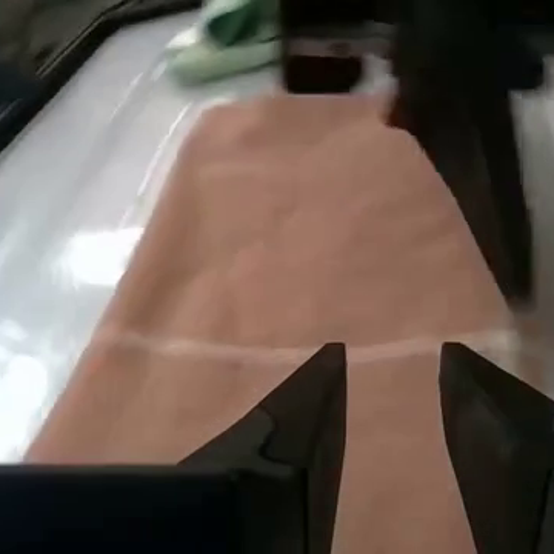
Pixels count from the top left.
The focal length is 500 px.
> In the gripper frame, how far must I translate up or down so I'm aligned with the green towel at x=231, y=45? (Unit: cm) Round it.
up 10 cm
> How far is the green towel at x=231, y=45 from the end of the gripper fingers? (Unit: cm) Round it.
approx 37 cm
